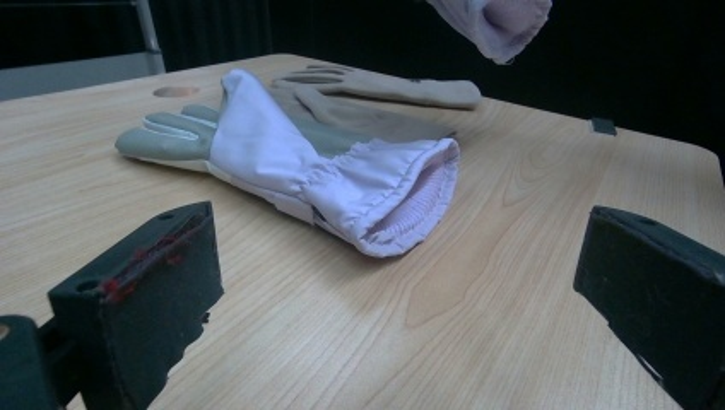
| lens-to-tan glove at 385,87 distance | 434 millimetres |
| true distance the tan glove at 385,87 to the spot at 628,45 | 288 millimetres |
| the spot at 300,144 distance from lens | 231 millimetres |
| nearest to cam (the spot at 676,74|the spot at 506,392) | The spot at 506,392 |
| the spot at 233,46 vs the spot at 628,45 depth delta | 551 millimetres |
| closer one (the spot at 243,98, the spot at 359,352) | The spot at 359,352 |
